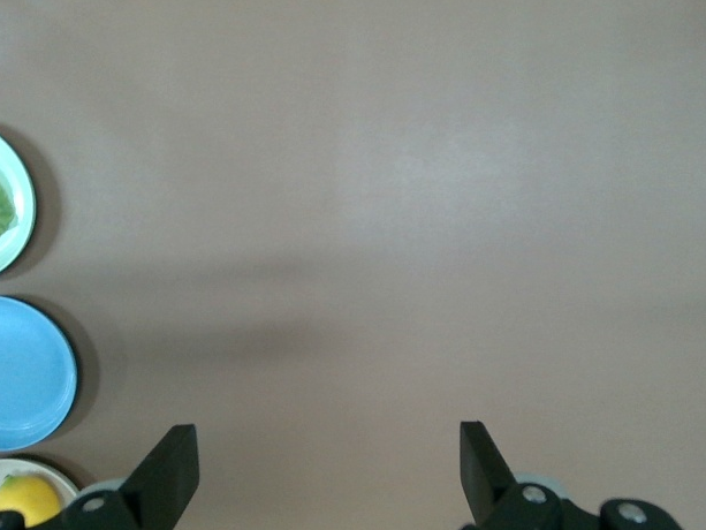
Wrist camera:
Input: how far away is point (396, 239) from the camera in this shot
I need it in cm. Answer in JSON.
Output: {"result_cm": 55.7}
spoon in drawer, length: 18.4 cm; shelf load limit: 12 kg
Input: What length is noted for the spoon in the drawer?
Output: The spoon's length is noted as 18.4 cm.
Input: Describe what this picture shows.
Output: A robot gripper's two dark fingers reach in from the bottom over a mostly bare greyish-beige surface, with three round dishes partly in view along the left edge, one of them blue and empty and the others holding something green and something yellow.
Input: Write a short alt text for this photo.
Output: Dishes at the left edge of a plain beige surface, seen from above a black gripper.
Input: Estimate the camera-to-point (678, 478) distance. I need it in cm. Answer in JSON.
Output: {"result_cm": 58.0}
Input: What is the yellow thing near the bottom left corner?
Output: It looks like a lemon, sitting in a whitish dish.
